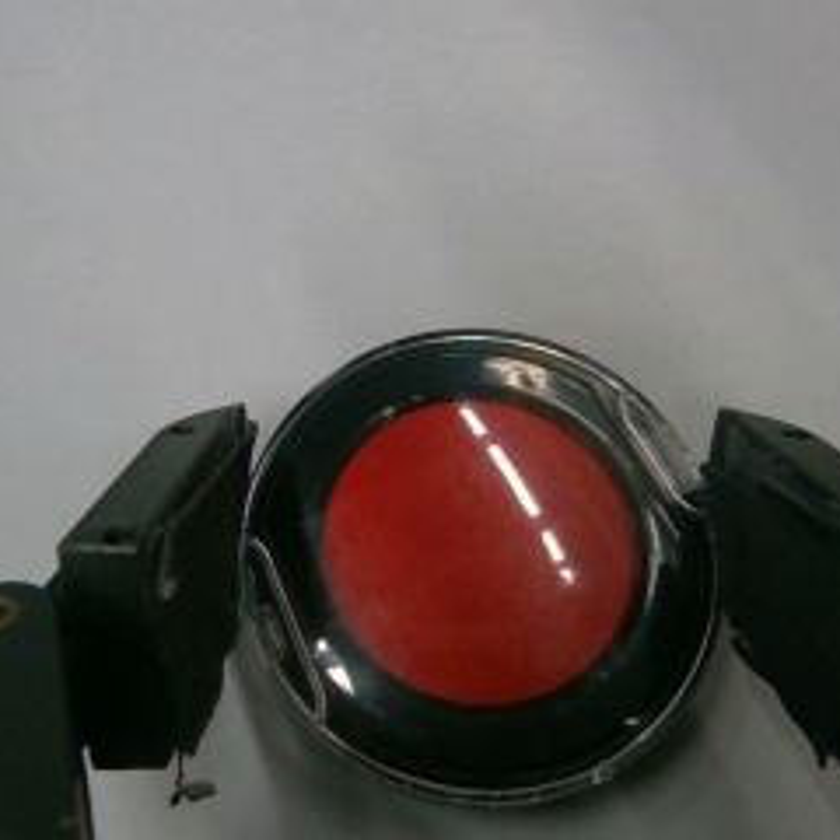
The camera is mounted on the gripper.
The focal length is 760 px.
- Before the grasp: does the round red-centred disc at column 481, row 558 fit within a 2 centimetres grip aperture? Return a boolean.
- false
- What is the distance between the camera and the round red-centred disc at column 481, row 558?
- 8.4 centimetres
